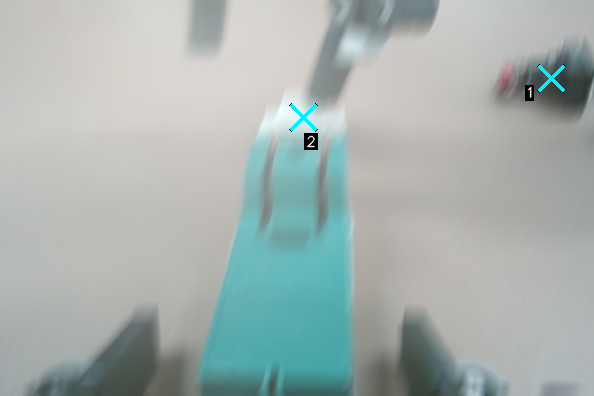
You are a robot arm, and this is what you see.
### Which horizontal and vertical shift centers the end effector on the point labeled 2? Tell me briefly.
Approximately 1.0cm to the right and 9.0cm up.

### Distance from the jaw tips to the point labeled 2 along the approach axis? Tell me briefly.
Around 3.9cm forward.

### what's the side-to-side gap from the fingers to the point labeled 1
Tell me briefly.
Probably 19.6cm to the right.

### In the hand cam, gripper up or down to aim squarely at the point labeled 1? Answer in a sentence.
Move up in the image.

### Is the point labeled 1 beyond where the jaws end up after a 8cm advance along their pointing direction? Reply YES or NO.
YES

